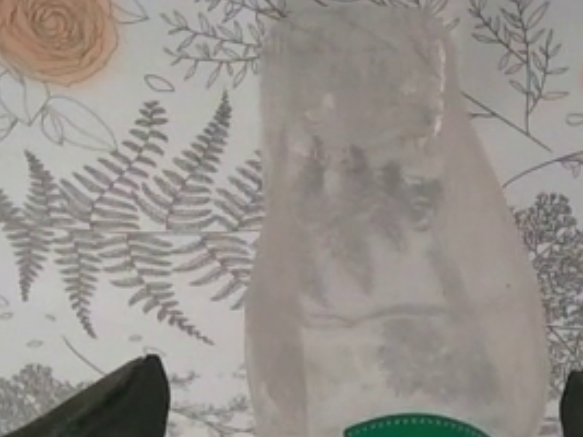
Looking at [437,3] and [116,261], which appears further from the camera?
[116,261]

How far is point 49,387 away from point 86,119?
0.12 metres

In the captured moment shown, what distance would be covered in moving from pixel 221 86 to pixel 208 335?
10.1cm

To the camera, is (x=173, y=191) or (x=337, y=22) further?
(x=173, y=191)

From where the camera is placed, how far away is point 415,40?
25.9 centimetres

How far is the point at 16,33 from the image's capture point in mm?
264

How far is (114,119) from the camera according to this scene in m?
0.28

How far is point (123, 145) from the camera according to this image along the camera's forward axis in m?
0.28

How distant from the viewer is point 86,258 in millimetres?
307

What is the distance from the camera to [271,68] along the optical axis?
10.53 inches

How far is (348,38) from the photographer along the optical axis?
259 millimetres

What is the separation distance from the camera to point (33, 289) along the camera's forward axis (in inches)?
12.40

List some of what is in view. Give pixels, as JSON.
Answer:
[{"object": "bottle", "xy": [372, 213]}]

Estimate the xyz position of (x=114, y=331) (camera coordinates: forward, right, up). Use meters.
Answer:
(0.324, -0.065, -0.042)

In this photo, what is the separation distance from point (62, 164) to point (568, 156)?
167 mm

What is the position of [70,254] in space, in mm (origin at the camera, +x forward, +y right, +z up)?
(306, -76, -13)

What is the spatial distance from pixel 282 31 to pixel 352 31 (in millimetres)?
21
